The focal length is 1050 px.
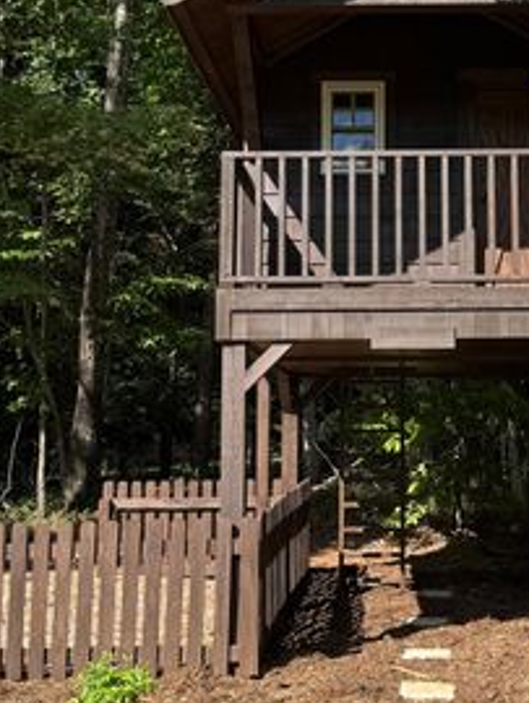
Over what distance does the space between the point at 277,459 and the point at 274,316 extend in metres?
15.6

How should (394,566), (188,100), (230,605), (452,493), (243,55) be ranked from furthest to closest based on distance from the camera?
1. (188,100)
2. (452,493)
3. (394,566)
4. (243,55)
5. (230,605)

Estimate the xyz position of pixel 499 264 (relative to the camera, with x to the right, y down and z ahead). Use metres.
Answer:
(2.38, -0.89, 10.46)

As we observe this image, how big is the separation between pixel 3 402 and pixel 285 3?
13961mm

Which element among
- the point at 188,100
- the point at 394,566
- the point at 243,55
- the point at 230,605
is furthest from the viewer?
the point at 188,100

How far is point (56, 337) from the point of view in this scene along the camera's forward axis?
2107 centimetres

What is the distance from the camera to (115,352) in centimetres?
2303

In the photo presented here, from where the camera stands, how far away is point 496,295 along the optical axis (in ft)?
28.3

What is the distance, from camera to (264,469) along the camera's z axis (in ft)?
40.5

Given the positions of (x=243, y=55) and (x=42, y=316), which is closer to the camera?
(x=243, y=55)

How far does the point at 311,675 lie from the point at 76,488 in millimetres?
11548

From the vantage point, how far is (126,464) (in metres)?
26.9

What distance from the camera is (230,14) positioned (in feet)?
32.4

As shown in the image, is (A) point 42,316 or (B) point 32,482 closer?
(A) point 42,316

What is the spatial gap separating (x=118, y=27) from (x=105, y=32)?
1.15 ft

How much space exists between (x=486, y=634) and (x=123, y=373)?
15.9 meters

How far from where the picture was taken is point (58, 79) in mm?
20276

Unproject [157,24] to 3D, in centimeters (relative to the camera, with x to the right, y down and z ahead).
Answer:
(-222, -687, 2207)

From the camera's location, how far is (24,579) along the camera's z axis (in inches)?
324

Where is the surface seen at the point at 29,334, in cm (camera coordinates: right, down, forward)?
(-402, -33, 1902)

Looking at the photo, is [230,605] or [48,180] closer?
[230,605]

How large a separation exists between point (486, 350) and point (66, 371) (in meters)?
13.3

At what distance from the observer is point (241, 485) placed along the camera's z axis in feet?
28.6
